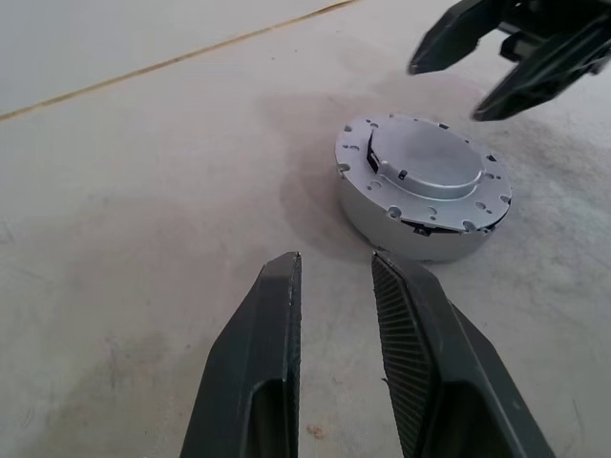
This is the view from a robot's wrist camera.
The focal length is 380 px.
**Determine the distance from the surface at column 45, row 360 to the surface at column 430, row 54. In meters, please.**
Straight line: 0.22 meters.

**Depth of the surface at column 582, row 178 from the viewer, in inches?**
Depth: 11 inches.

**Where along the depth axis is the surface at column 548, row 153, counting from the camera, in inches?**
Roughly 12 inches.

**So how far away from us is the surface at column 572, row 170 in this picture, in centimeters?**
It's roughly 29 centimeters from the lens.

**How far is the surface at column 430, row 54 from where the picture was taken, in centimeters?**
Around 19 centimeters.

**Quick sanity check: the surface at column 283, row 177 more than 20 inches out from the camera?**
No.

